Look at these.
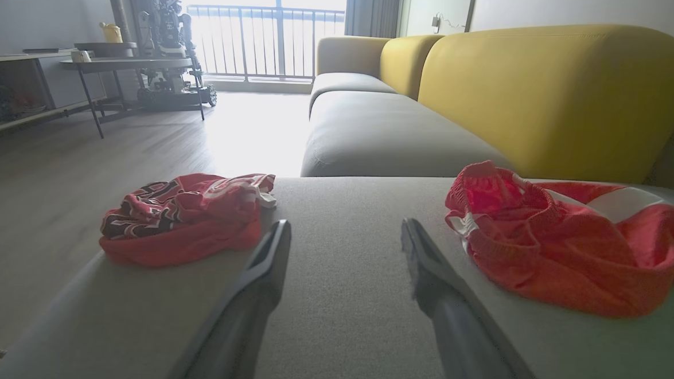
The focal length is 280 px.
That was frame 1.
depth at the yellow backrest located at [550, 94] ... 633 mm.
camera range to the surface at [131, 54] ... 2260 mm.
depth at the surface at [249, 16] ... 3205 mm.
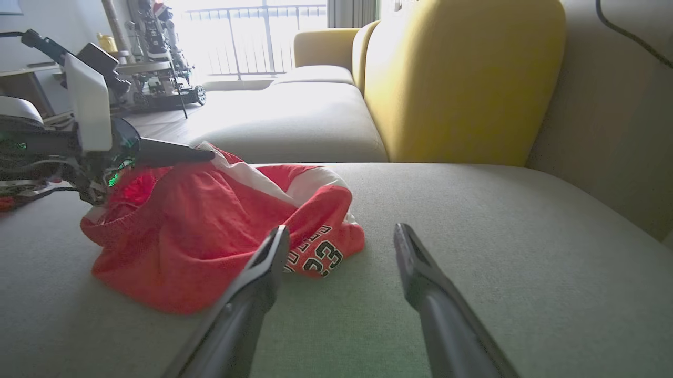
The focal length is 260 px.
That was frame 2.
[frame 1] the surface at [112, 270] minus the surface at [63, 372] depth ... 91 mm.
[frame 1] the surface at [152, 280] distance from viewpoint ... 286 mm.
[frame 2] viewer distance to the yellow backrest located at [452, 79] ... 480 mm.
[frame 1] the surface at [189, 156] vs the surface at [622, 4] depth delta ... 818 mm.
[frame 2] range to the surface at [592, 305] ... 211 mm.
